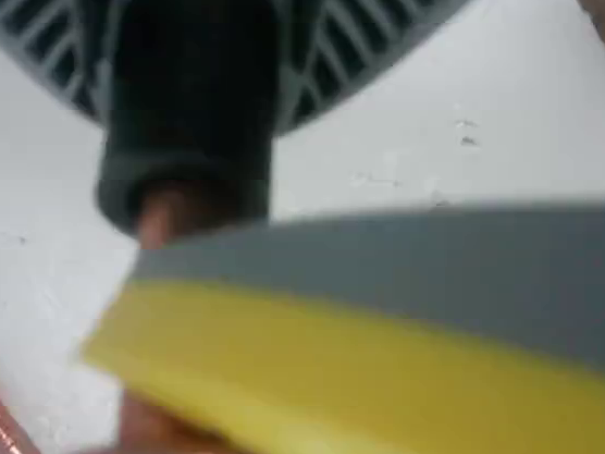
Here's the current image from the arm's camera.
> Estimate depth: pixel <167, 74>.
Depth: 2.3 inches.
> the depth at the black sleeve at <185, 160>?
The depth is 2.1 inches.
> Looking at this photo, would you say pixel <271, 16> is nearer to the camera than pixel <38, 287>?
Yes
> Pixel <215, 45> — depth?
It's about 2.3 inches away.
